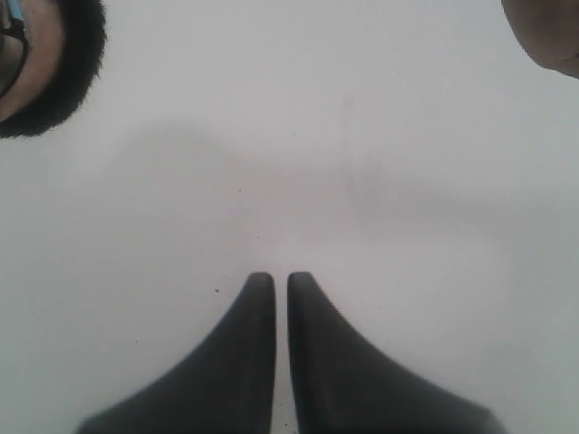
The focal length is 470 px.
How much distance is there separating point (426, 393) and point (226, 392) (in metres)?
0.026

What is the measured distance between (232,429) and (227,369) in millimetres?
19

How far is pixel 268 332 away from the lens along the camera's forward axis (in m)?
0.087

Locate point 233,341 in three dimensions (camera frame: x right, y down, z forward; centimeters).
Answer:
(-0.9, 2.0, 7.9)

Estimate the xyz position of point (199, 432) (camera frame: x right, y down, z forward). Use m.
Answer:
(-0.009, 0.022, 0.051)

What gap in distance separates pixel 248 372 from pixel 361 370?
1.6cm

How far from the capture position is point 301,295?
9.9 cm

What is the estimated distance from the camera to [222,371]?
0.228 feet

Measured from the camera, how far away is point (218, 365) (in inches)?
2.82

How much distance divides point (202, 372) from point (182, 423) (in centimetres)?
1.6

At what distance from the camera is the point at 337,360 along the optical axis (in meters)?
0.073

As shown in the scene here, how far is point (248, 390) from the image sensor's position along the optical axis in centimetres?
6.4

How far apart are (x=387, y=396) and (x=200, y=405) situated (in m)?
0.023

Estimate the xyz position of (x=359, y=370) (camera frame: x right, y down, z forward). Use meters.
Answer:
(0.010, 0.022, 0.070)

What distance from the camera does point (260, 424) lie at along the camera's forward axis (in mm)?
52

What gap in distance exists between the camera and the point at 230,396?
6.1 cm

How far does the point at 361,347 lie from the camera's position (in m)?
0.078
